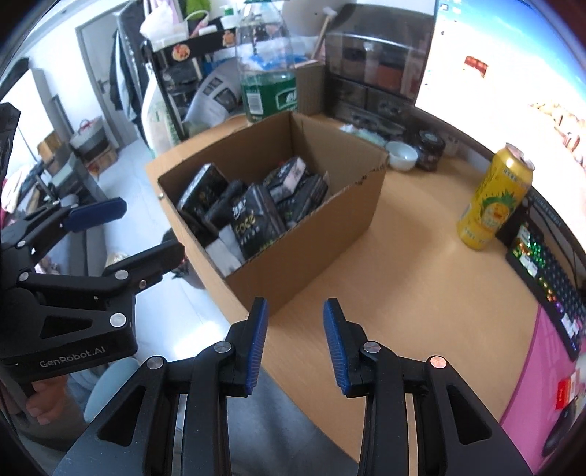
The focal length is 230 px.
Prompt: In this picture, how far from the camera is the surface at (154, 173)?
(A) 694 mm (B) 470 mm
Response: B

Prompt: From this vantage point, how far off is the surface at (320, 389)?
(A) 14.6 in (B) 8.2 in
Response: B

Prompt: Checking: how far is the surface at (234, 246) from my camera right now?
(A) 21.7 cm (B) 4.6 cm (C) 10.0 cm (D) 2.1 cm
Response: A

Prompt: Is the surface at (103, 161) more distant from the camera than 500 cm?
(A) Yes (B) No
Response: B

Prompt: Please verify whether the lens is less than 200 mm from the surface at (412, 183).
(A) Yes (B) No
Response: B

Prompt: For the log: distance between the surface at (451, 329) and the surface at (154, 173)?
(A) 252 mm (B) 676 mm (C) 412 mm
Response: B

